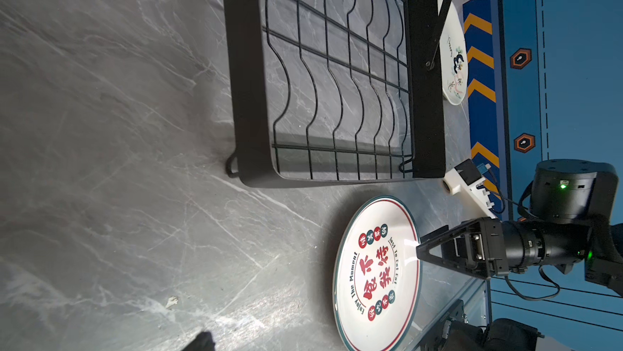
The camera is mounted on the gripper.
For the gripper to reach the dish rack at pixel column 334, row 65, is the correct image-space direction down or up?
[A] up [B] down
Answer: A
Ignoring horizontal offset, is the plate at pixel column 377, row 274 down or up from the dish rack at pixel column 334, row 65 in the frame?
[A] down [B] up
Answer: A
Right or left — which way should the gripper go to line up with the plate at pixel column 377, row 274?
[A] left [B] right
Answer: B
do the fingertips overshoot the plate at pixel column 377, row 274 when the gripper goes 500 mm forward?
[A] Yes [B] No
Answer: A
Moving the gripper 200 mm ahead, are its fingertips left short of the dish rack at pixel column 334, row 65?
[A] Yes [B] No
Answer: A
